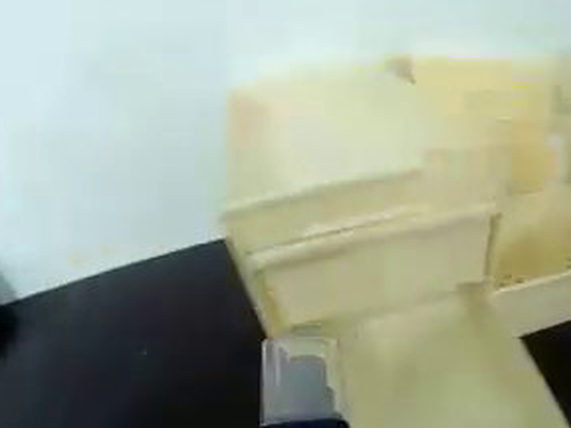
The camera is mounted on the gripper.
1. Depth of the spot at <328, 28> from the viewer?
About 13.4 in.
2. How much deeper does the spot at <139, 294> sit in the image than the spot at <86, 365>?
2.7 in.
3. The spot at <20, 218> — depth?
About 15.7 in from the camera.
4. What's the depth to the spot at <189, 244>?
I'd estimate 17.3 in.
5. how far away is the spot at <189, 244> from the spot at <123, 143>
roughly 5.1 in
